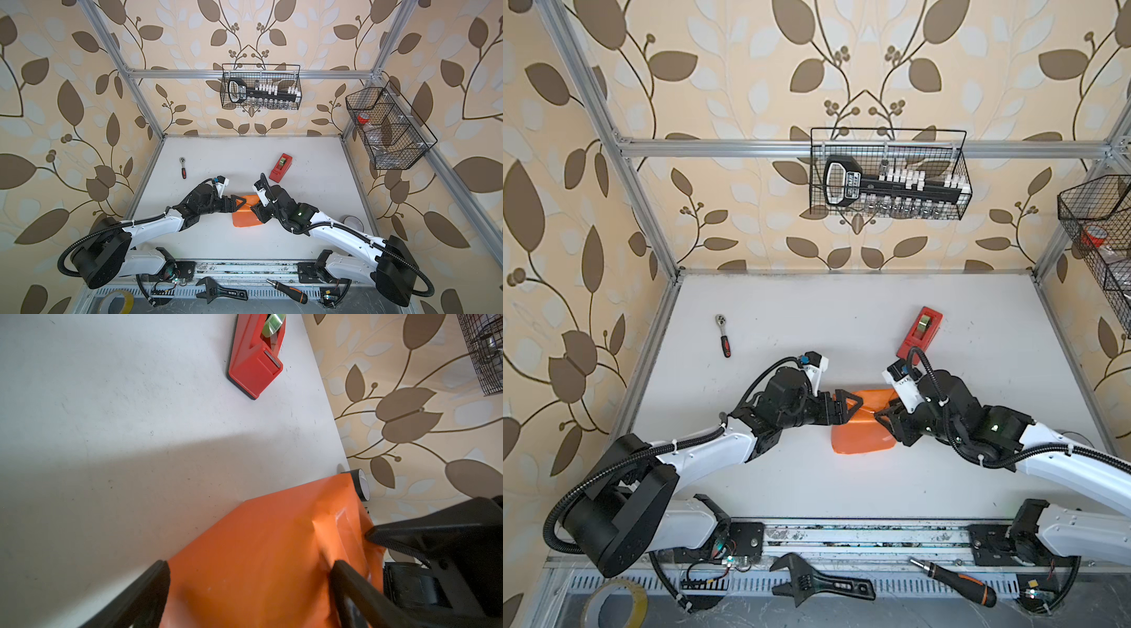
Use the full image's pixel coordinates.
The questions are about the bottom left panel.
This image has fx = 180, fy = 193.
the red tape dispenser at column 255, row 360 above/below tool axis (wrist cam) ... up by 0.107m
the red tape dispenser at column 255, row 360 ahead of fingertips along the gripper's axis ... 0.209m
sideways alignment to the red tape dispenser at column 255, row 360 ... right by 0.010m
